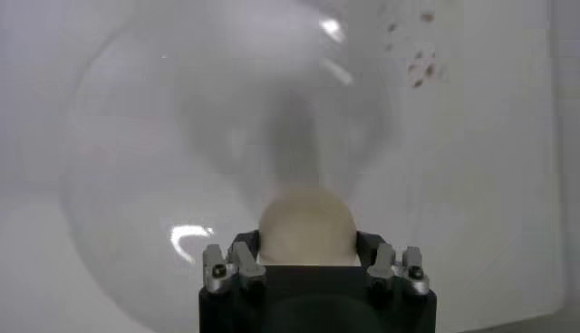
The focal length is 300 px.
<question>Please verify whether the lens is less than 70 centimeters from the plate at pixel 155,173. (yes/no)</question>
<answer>Yes</answer>
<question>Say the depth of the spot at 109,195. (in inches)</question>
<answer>It's roughly 10.3 inches from the lens.</answer>
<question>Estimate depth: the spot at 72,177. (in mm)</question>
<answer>Around 247 millimeters.</answer>
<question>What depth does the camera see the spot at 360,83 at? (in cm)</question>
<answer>Roughly 28.9 centimeters from the viewpoint.</answer>
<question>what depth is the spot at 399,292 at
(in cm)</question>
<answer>14.9 centimeters, roughly.</answer>
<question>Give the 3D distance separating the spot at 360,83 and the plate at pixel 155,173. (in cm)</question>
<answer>Approximately 21.2 centimeters.</answer>
